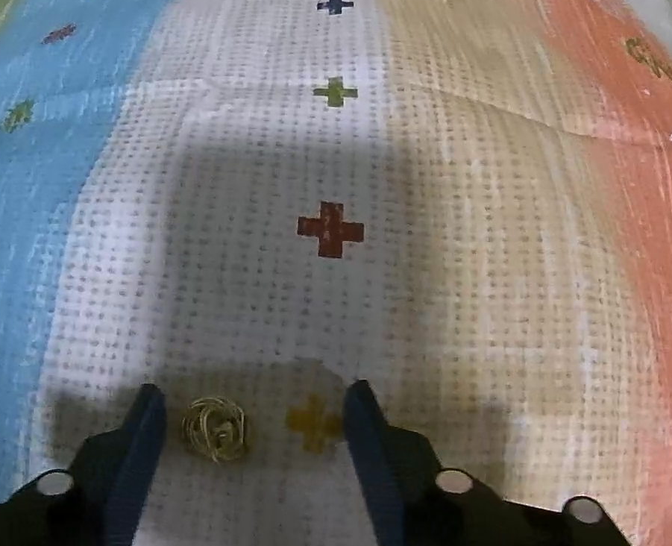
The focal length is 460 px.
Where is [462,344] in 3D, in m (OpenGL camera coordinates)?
(0.037, -0.020, -0.130)

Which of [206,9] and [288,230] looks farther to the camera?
[206,9]

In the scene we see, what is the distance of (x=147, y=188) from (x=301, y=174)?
0.052 metres

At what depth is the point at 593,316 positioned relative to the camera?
0.136m

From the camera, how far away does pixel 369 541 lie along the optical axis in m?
0.106

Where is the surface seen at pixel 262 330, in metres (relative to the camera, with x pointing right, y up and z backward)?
(-0.021, -0.016, -0.127)

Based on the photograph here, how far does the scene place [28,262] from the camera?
131 mm

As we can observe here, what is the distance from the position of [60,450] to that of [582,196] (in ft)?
0.646

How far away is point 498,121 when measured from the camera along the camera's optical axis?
0.165m

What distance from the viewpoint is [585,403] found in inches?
4.91

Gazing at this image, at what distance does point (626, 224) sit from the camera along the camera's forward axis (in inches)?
6.03

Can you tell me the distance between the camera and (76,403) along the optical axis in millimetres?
115

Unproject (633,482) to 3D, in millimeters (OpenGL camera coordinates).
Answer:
(102, -66, -117)

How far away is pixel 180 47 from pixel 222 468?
0.170 metres

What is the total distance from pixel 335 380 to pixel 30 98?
18.1cm

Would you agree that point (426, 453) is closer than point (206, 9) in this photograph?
Yes

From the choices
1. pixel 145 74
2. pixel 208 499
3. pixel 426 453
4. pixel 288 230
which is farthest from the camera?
pixel 145 74

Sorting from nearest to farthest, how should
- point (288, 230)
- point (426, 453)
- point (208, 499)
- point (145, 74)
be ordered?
point (426, 453), point (208, 499), point (288, 230), point (145, 74)

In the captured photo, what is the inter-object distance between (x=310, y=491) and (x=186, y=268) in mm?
74

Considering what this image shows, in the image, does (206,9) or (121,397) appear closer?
(121,397)

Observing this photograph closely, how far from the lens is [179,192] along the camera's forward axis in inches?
5.65

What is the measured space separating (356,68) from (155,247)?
0.345ft

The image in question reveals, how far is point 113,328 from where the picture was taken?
124 millimetres
